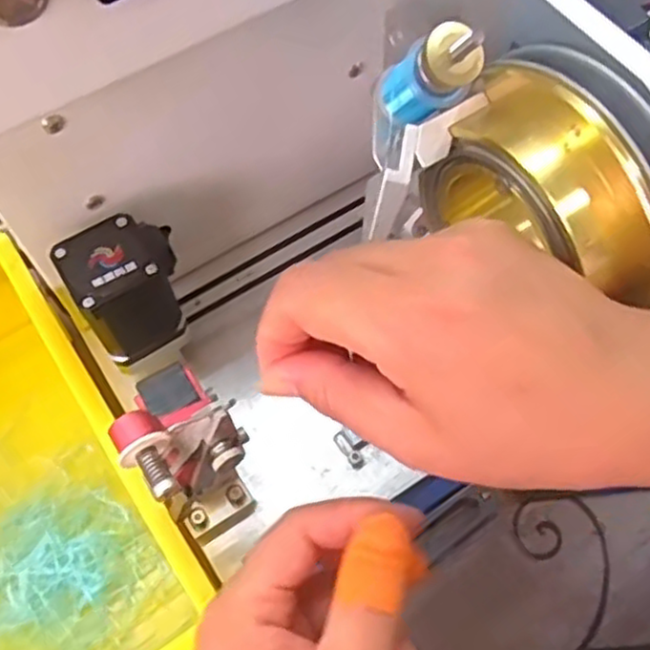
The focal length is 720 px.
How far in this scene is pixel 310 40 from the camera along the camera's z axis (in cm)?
36.6

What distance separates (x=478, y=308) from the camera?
7.78 inches

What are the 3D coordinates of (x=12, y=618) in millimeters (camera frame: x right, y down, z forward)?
(-149, 140, 339)

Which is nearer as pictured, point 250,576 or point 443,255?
point 443,255

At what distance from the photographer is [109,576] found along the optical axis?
355mm

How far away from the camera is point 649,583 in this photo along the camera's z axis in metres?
0.358

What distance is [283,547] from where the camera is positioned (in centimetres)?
24.5

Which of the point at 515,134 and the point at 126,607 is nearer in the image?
the point at 515,134

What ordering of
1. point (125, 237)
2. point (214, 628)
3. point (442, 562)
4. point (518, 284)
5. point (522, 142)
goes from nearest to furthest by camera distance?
point (518, 284), point (214, 628), point (522, 142), point (125, 237), point (442, 562)

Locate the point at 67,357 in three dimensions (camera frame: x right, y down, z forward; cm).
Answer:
(-12.6, 1.6, 34.8)

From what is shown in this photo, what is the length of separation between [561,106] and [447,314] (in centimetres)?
9.3

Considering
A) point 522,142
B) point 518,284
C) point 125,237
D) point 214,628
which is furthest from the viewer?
point 125,237

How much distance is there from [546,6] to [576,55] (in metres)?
0.022

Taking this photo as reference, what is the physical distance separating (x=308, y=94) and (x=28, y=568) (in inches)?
10.94

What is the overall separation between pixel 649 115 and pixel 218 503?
0.250 metres

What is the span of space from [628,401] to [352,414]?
0.270 feet

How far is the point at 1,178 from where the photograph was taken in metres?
0.300

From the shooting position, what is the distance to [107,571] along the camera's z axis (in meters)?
0.352

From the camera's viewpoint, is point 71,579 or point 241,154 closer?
point 71,579

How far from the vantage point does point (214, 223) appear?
0.400 metres

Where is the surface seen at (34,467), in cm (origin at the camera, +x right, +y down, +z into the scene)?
(-15.8, 7.7, 38.6)

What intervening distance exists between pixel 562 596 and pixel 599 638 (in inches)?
1.03

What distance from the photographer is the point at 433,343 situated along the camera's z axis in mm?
197
